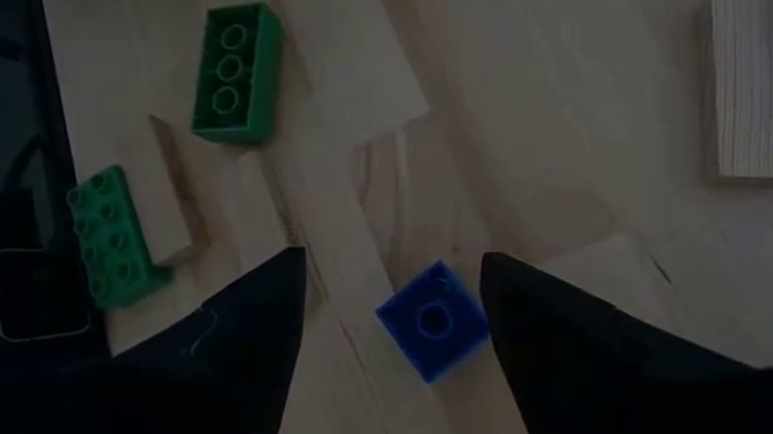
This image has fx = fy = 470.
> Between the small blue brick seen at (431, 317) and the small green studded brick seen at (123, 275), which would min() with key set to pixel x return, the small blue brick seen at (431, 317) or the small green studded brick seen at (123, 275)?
the small green studded brick
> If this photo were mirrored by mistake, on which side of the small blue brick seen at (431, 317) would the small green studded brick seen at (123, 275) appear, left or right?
right
